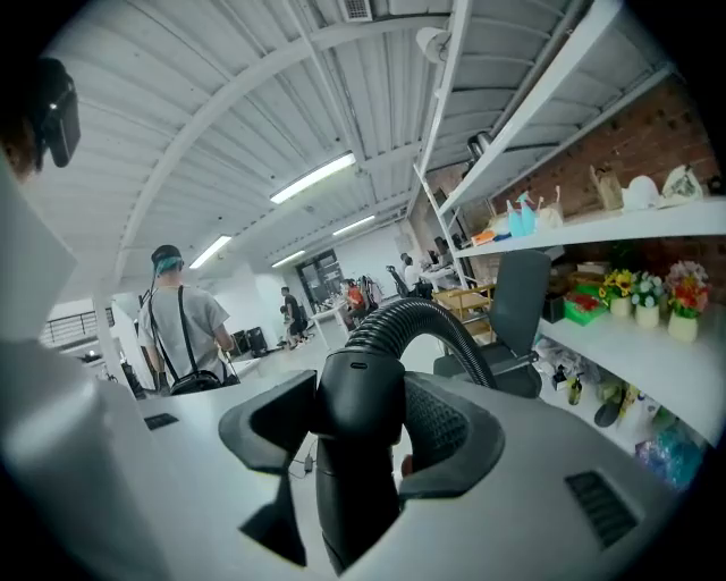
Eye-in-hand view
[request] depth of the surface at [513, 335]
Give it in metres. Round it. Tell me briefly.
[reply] The surface at [513, 335] lies at roughly 0.58 m from the camera.
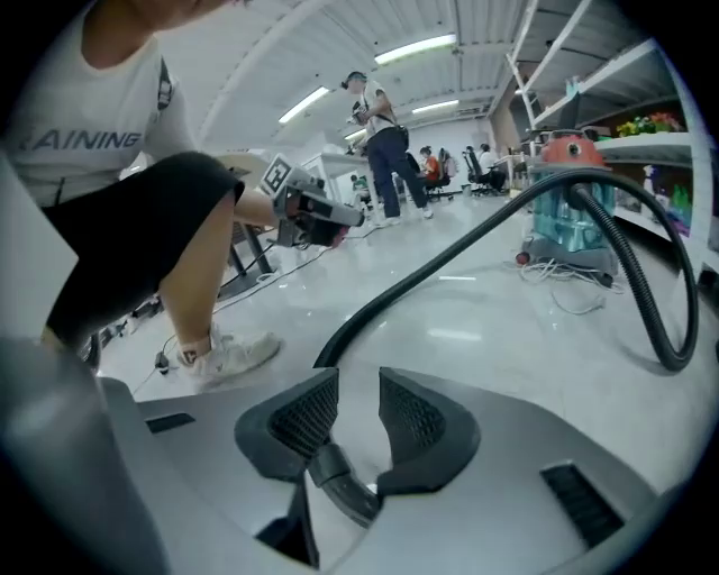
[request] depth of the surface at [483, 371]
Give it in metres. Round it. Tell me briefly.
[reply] The surface at [483, 371] lies at roughly 0.23 m from the camera.
